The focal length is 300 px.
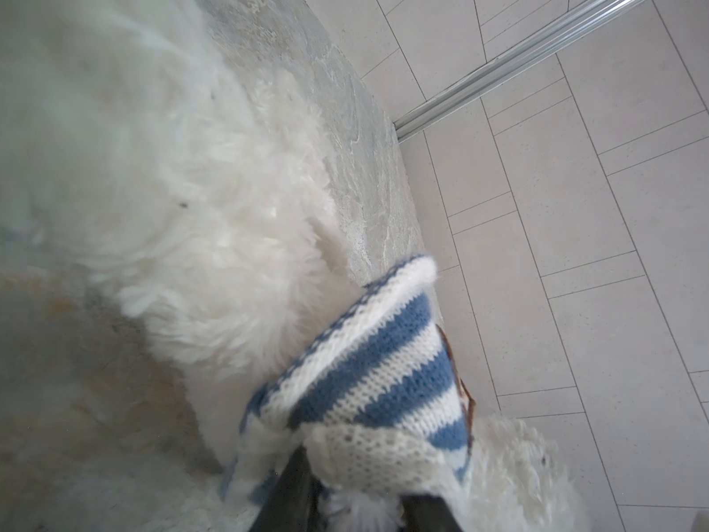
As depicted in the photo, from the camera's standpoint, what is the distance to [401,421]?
7.1cm

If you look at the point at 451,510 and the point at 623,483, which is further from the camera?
the point at 623,483

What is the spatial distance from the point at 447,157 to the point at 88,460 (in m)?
0.67

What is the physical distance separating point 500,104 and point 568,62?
0.11m

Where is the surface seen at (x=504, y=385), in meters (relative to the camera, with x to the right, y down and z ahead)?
(0.268, 0.201, 0.526)

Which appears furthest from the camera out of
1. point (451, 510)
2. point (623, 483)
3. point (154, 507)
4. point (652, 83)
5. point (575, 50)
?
point (575, 50)

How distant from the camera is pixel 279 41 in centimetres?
30.5

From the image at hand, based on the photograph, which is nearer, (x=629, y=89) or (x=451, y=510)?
(x=451, y=510)

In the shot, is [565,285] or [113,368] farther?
[565,285]

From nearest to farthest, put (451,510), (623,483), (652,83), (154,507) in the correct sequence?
(451,510)
(154,507)
(623,483)
(652,83)

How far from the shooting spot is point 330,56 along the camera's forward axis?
422 millimetres

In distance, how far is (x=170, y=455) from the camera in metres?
0.11

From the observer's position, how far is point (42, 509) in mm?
83

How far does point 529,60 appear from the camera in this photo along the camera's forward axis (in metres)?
0.57

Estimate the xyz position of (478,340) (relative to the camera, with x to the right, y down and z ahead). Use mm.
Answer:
(233, 134, 558)

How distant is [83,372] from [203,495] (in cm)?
6.6

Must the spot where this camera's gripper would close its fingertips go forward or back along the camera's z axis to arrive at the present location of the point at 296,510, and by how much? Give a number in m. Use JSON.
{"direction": "back", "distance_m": 0.028}

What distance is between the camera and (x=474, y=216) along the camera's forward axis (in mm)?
596

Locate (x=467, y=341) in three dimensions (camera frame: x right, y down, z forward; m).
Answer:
(0.217, 0.137, 0.567)

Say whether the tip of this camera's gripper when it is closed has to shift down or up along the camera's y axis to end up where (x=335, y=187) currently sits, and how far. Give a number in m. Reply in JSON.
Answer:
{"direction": "up", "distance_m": 0.131}

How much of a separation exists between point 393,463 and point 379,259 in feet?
0.98

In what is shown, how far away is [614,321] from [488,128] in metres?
0.39

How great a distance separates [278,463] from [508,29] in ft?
2.28

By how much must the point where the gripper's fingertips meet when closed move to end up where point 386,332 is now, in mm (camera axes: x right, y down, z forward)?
(10, -39, -12)

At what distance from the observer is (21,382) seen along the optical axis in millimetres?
88

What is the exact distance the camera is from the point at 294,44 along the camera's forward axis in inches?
13.03

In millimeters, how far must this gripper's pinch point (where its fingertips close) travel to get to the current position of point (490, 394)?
535
